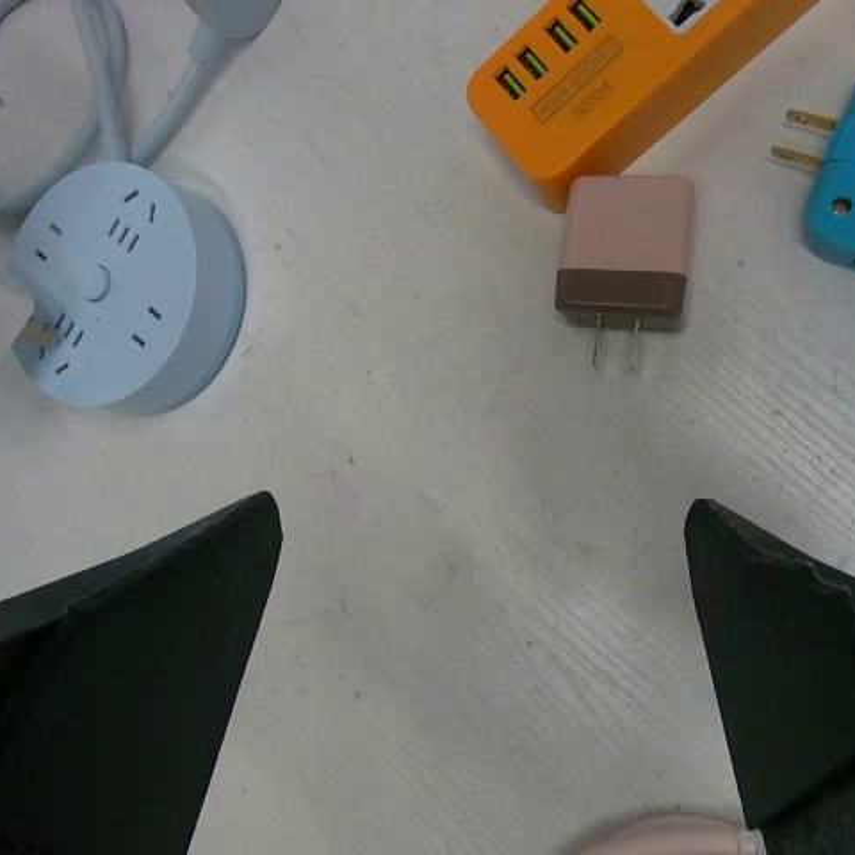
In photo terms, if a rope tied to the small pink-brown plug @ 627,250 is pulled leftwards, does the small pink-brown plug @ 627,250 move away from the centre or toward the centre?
toward the centre
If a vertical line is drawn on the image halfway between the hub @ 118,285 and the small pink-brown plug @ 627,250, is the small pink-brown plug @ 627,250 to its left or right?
right
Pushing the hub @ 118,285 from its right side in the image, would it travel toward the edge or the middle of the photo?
the edge
